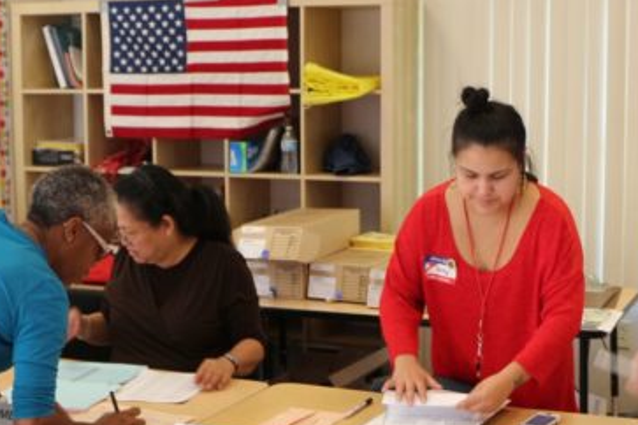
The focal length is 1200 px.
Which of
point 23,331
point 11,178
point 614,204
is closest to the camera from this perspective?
point 23,331

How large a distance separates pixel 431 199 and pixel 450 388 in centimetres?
44

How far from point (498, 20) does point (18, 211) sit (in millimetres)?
2335

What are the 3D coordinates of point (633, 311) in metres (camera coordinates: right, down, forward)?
(1.28, 0.40, 4.80)

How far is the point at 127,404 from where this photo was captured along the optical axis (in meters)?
2.78

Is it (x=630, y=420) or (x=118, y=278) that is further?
(x=118, y=278)

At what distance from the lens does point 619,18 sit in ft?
15.3

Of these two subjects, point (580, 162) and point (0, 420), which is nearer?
point (0, 420)

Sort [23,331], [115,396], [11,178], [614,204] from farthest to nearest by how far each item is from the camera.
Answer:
[11,178]
[614,204]
[115,396]
[23,331]

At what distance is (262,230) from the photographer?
4.39 m

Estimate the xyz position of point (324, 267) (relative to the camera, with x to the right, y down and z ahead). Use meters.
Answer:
(0.02, 0.20, 4.36)

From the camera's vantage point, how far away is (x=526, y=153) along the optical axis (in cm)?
268

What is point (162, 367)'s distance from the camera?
325 centimetres

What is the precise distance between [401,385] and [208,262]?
898 mm

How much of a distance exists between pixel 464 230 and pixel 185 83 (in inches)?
105

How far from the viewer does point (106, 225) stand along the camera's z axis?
2405mm

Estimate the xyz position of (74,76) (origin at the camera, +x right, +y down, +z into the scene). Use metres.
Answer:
(-1.09, -0.61, 5.49)

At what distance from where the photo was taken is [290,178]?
16.7 feet

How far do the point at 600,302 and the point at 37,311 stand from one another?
8.30 ft

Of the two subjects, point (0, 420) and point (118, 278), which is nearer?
point (0, 420)

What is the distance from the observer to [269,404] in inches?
109

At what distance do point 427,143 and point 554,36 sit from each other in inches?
27.0

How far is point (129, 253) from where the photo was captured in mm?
3246
